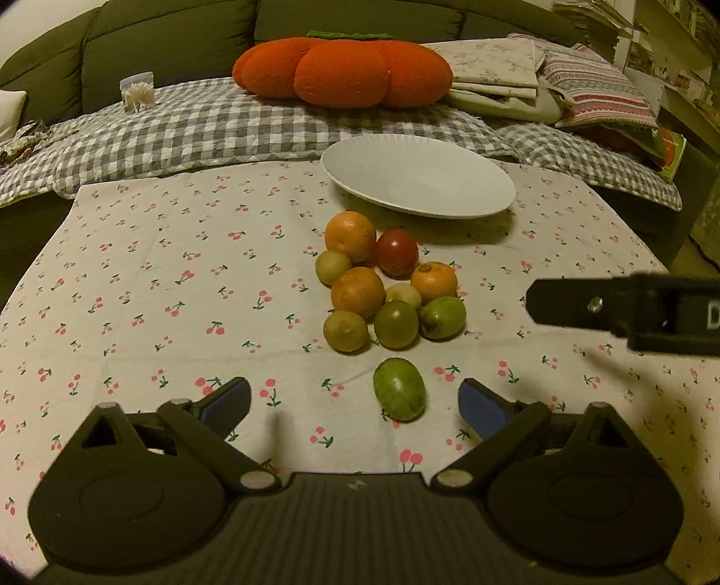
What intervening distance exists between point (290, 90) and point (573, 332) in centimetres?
44.5

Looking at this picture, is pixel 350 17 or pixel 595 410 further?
pixel 350 17

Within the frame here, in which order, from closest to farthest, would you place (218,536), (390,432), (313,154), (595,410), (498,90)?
(218,536)
(595,410)
(390,432)
(313,154)
(498,90)

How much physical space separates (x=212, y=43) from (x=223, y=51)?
4.2cm

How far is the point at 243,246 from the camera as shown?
0.935 feet

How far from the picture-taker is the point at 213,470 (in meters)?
0.06

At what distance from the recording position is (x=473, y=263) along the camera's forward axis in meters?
0.28

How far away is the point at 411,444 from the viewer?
0.17 metres

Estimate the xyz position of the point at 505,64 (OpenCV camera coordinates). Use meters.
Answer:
(0.315, -0.502, 0.523)

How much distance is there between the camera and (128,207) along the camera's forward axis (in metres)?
0.33

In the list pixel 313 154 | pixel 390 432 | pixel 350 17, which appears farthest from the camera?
pixel 350 17

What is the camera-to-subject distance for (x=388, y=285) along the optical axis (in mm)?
262

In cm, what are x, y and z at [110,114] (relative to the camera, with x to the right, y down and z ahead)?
(-60.7, -46.6, 56.3)

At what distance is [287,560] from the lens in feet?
0.13

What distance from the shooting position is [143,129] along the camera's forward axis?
367mm

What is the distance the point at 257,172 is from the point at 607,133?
0.76 metres

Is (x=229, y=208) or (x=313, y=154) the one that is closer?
(x=229, y=208)

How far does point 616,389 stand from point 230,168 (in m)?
0.48

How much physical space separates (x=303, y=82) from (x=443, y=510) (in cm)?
45.9

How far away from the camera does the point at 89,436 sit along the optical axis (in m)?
0.06

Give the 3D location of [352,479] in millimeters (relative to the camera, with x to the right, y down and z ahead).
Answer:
(-1, 36, 61)

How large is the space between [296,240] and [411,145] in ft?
0.75
